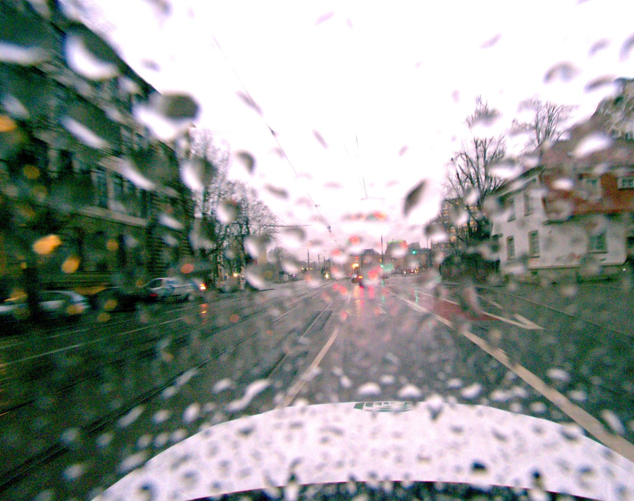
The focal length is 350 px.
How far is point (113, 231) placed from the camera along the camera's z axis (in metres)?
30.2

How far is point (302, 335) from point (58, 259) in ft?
73.0

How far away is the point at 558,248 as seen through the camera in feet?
68.6

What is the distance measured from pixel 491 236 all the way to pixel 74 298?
31.6 metres

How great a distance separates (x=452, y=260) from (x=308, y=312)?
39.2 m

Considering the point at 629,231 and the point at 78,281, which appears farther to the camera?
the point at 78,281

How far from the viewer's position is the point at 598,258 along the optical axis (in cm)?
2054

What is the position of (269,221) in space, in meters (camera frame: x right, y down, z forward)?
(-5.21, -3.35, 43.25)

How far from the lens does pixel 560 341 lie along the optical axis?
6.41 m

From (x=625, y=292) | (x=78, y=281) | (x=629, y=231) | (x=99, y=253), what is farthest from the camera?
(x=99, y=253)

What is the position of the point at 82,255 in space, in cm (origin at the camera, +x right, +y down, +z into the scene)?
(-1567, 46, 2720)

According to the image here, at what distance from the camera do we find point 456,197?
41.9 metres

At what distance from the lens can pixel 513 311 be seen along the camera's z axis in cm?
1115

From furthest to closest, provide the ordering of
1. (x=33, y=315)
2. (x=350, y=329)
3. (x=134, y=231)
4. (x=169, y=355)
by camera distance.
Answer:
1. (x=134, y=231)
2. (x=33, y=315)
3. (x=350, y=329)
4. (x=169, y=355)

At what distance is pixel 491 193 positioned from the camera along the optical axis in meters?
29.5

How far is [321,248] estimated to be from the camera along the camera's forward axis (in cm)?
3245

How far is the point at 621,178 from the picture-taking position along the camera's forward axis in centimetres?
2092

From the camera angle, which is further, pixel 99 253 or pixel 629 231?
pixel 99 253

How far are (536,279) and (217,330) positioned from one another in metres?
22.7

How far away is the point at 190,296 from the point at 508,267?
26.0 metres

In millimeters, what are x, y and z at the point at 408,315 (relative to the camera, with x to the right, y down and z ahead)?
(3084, 2129, 11077)

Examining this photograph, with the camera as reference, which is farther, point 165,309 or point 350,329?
point 165,309

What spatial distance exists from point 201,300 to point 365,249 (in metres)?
31.6
